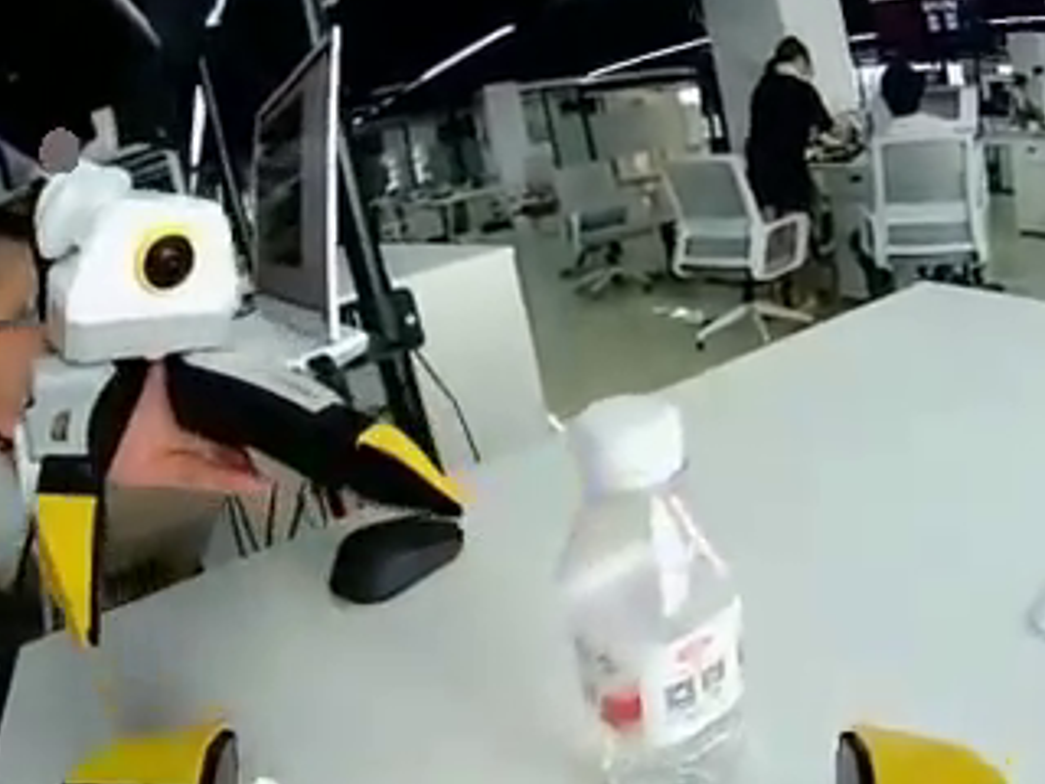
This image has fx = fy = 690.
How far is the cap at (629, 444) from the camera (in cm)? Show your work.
Real size ≈ 3.2 cm
Endpoints: (573, 444), (684, 444)
Size in the image = 684 - 573 = 111 px
Distance = focal length · real size / size in the image = 690 · 3.2 / 111 = 19.9 cm
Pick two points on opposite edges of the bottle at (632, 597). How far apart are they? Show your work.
Real size ≈ 5.2 cm
Endpoints: (568, 613), (727, 575)
Size in the image = √((727 - 568)² + (613 - 575)²) = 163 px
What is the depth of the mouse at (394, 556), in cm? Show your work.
Real size ≈ 9.5 cm
Endpoints: (331, 578), (461, 534)
Size in the image = √((461 - 331)² + (578 - 534)²) = 137 px
Distance = focal length · real size / size in the image = 690 · 9.5 / 137 = 47.8 cm
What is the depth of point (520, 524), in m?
0.50
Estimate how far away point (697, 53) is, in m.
5.39
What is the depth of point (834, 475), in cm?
46.8
